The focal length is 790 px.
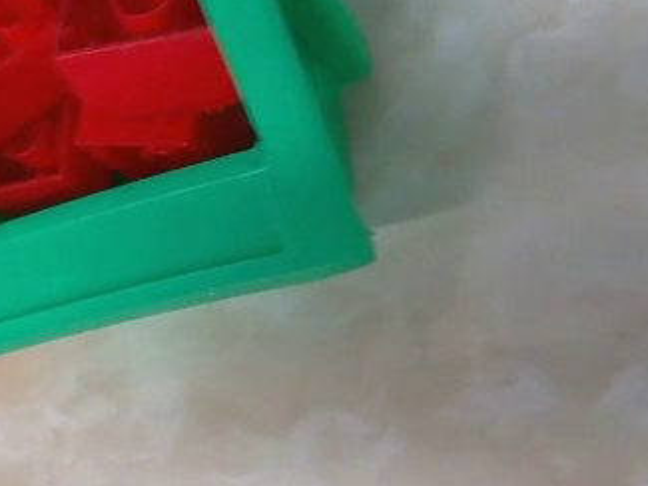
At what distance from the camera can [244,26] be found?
0.411 ft

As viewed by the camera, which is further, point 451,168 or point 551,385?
point 451,168

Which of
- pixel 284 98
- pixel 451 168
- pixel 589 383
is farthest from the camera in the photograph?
pixel 451 168

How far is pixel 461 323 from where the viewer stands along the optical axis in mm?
166

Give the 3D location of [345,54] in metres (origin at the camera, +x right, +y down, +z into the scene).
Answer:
(0.005, -0.041, 0.176)

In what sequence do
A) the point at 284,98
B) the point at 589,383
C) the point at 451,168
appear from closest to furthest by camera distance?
the point at 284,98, the point at 589,383, the point at 451,168

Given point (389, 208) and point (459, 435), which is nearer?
point (459, 435)

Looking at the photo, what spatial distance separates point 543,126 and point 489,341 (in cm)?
4.8

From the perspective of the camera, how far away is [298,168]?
139mm

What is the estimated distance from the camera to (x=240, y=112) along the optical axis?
0.559 feet

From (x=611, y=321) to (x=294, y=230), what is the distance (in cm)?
6.5

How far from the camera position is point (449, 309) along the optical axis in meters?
0.17

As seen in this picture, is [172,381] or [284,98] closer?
[284,98]

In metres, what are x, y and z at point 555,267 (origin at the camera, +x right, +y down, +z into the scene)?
(0.047, 0.005, 0.162)

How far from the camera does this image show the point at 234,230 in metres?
0.15

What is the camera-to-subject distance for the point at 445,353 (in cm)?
16.6

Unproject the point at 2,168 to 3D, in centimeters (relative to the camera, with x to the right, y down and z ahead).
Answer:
(-8.0, -1.9, 19.6)

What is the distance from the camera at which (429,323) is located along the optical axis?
169 mm

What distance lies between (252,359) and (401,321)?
37mm

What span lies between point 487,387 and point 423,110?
65 mm

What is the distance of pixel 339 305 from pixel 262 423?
0.03 meters

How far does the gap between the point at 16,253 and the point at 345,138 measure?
76 mm

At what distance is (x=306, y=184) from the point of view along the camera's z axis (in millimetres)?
141
